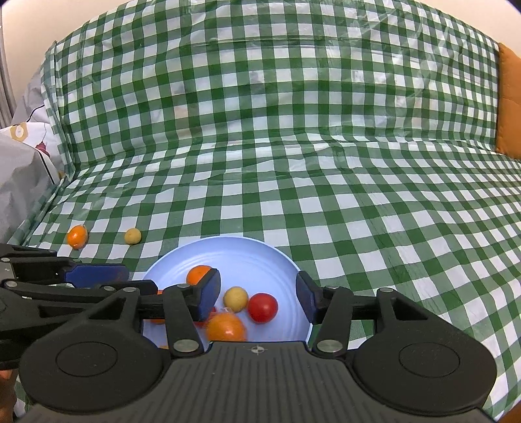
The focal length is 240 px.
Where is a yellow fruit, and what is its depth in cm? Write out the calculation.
Pixel: (236, 297)
Edge pixels: (225, 292), (246, 304)
Span in the image = √((246 - 225)² + (304 - 292)²) = 24 px
Physical span ≈ 2.6 cm
Depth = focal length × physical span / span in the image = 240 × 2.6 / 24 = 26.0 cm
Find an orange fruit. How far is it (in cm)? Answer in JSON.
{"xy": [77, 237], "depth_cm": 32.7}
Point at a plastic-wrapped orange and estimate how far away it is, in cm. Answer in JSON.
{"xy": [225, 326], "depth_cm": 20.5}
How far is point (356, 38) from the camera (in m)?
0.43
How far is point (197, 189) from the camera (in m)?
0.43
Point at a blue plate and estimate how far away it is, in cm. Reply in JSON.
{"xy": [246, 263], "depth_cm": 29.9}
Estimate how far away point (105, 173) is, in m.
0.51
